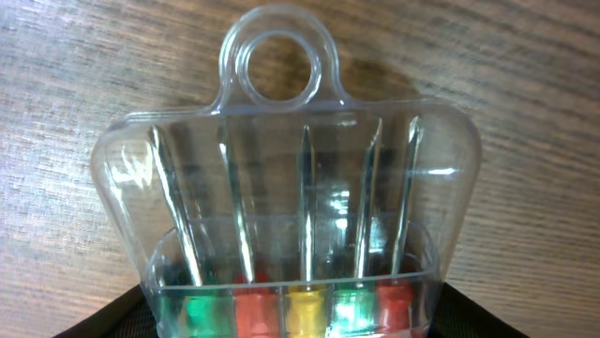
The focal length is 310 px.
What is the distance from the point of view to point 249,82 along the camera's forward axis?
6.7 cm

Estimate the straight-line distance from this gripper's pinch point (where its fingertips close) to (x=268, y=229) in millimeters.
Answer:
24

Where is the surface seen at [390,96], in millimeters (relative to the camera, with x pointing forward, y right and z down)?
(69, 21, -16)

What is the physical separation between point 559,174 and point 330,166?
0.062 meters

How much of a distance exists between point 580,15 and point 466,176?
0.040 m

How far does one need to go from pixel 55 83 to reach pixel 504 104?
0.338 ft

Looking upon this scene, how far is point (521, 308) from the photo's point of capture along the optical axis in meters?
0.108

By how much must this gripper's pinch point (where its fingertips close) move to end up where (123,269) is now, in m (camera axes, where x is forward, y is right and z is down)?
(0.001, -0.055, -0.003)

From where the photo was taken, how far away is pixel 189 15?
6.1 centimetres

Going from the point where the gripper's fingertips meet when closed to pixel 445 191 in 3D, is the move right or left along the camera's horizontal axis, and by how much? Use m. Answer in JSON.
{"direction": "right", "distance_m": 0.040}

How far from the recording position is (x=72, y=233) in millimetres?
88

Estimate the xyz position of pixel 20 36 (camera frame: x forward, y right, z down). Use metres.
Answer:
(0.062, -0.057, -0.027)

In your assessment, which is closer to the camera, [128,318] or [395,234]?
[128,318]

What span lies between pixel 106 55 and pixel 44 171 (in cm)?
3.7

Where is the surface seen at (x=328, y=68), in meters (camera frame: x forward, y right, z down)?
(0.066, 0.007, -0.022)

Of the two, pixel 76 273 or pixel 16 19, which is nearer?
pixel 16 19

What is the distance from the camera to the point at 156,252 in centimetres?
8.8

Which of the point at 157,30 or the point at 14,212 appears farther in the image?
the point at 14,212

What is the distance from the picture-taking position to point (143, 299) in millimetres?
69

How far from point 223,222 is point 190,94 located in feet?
0.111

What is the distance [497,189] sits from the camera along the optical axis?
83 mm

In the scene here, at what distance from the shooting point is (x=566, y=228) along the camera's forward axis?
0.090 metres

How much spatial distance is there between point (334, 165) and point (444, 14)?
0.130 ft

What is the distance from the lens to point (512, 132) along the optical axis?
0.075m
